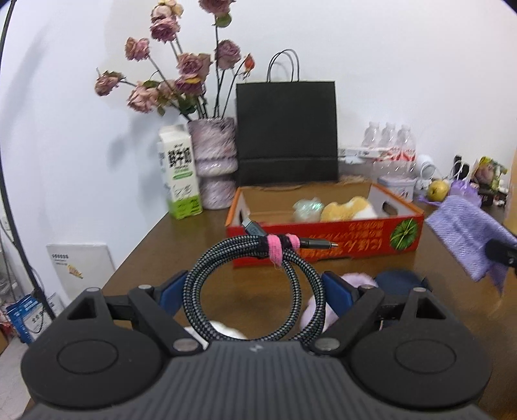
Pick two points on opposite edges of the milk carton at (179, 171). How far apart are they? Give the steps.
Real size: about 8.6 cm
Endpoints: (161, 174), (195, 169)
Size in the image = sqrt((195 - 161)^2 + (174 - 169)^2) = 34 px
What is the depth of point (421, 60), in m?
0.564
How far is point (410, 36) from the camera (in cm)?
53.4
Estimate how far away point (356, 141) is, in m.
0.688
